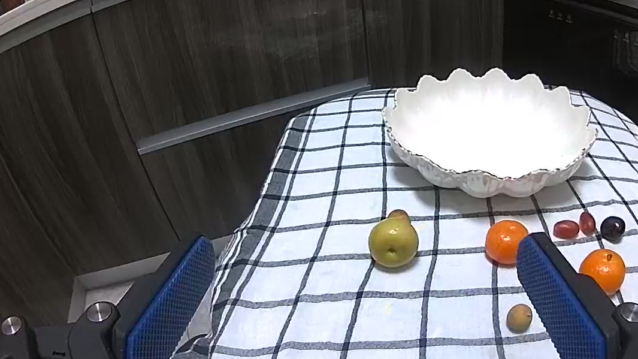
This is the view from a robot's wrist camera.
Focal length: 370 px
After a horizontal mirror of the image, is the small brown fruit at 519,317 found to the left or right of the green pear? left
If a robot asked for the item further left, in the camera's view, chose wrongly, which did it take, the green pear or the small brown fruit at 519,317? the small brown fruit
If y coordinates were measured upward from the bottom edge of the photo, which of the green pear or the small brown fruit at 519,317 would have the larger y? the green pear
If a horizontal line swept down the image from its top edge, which would it touch first, the small brown fruit at 519,317 or the green pear? the green pear
